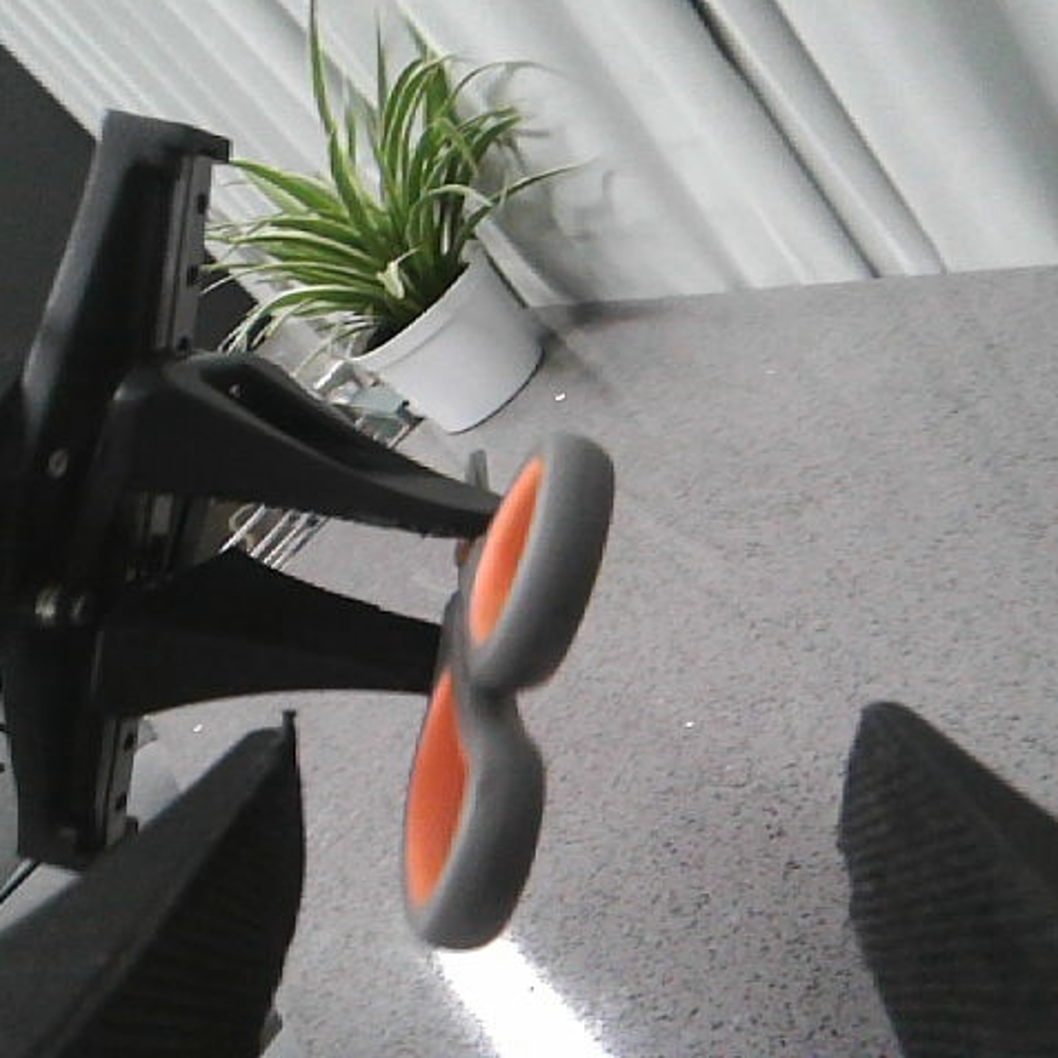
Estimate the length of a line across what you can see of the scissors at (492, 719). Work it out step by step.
True size ≈ 7.5 cm
Edge pixels: (441, 946), (556, 436)
Apparent size = √((556 - 441)² + (946 - 436)²) = 523 px
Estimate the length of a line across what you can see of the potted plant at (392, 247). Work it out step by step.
True size ≈ 29.2 cm
Edge pixels: (348, 351), (464, 77)
Apparent size = √((464 - 348)² + (351 - 77)²) = 298 px
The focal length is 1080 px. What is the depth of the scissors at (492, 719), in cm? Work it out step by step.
Depth = focal length × true size / apparent size = 1080 × 7.5 / 523 = 15.5 cm
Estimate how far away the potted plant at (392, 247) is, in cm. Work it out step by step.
Depth = focal length × true size / apparent size = 1080 × 29.2 / 298 = 105.8 cm
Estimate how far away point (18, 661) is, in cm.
22.9
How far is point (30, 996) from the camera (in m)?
0.07
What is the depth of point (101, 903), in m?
0.08
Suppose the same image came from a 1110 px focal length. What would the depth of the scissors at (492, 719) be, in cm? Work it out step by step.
Depth = focal length × true size / apparent size = 1110 × 7.5 / 523 = 15.9 cm
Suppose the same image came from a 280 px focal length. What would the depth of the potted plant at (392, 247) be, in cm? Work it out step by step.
Depth = focal length × true size / apparent size = 280 × 29.2 / 298 = 27.4 cm
